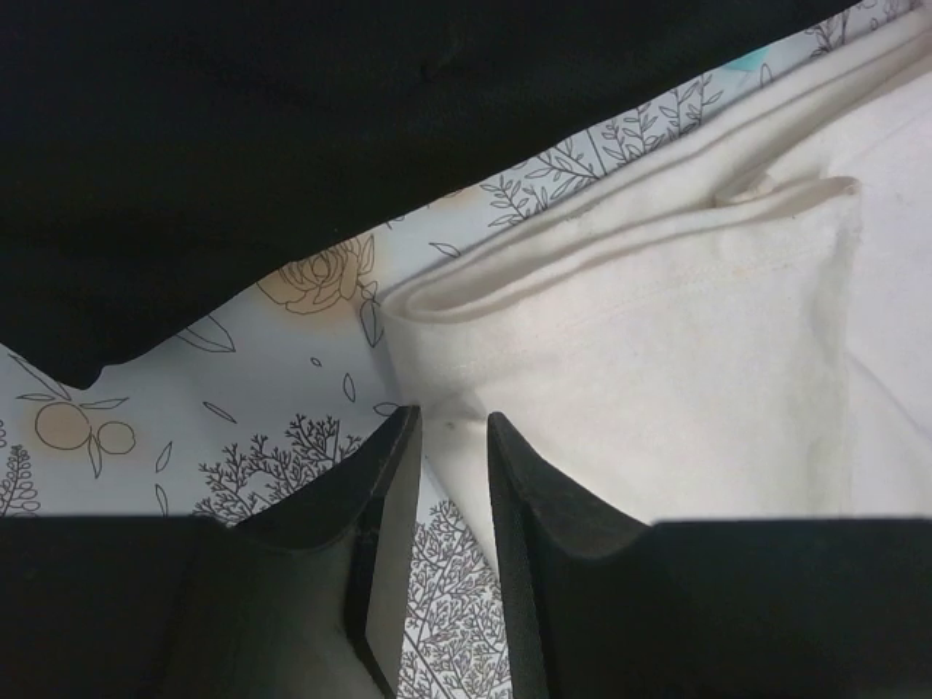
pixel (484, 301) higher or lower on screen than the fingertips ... higher
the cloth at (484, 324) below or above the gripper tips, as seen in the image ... above
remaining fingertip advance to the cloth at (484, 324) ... 2.0 centimetres
